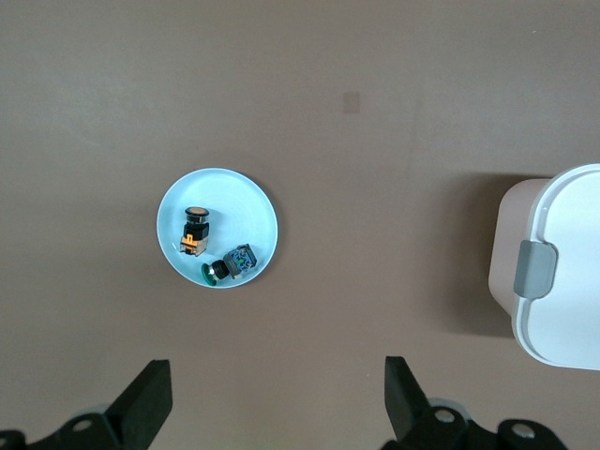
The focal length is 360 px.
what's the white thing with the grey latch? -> It's a white container with its lid on.
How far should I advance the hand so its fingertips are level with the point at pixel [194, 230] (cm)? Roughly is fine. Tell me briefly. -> About 37 centimeters, forward only.
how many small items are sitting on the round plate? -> There are two small items on the plate.
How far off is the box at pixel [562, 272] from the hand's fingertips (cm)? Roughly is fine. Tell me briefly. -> 39 centimeters, roughly.
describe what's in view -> A top-down view of a plain brownish-grey surface with two small items on a light blue round plate, a white lidded container at the right edge, and black gripper parts along the bottom.
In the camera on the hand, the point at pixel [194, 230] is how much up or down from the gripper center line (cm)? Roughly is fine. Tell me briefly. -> Should be 3 centimeters up.
